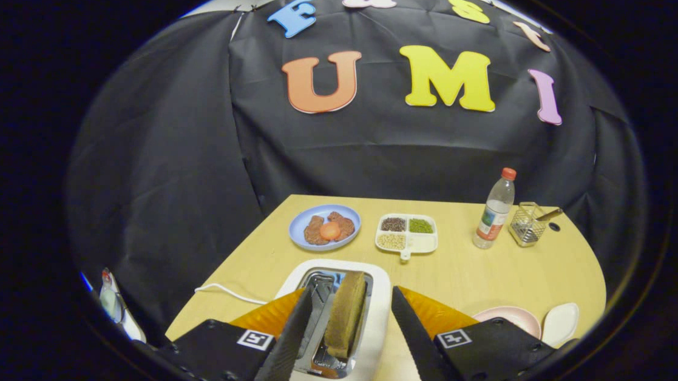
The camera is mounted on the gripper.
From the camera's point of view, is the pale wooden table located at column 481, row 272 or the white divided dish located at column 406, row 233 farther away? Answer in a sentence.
My answer is the white divided dish.

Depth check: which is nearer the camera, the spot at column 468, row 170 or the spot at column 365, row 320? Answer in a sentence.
The spot at column 365, row 320 is closer.

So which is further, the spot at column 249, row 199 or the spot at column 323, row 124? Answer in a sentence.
The spot at column 249, row 199 sits farther back.

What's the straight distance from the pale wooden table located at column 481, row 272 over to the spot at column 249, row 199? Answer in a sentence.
It comes to 38.4 inches.

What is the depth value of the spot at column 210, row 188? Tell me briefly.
Around 27.8 inches.

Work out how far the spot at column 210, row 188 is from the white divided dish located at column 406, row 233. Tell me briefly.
Approximately 30.8 inches.

